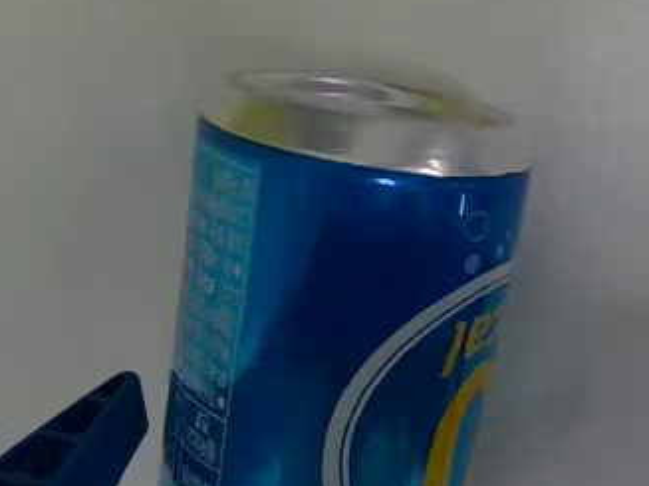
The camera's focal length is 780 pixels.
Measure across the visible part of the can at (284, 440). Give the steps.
Actual span ≈ 4.7 cm
Edge pixels: (165, 427), (467, 460)
Span in the image = √((467 - 165)² + (460 - 427)²) = 304 px
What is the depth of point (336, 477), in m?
0.11
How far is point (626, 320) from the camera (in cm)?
15.3
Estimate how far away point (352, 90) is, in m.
0.15
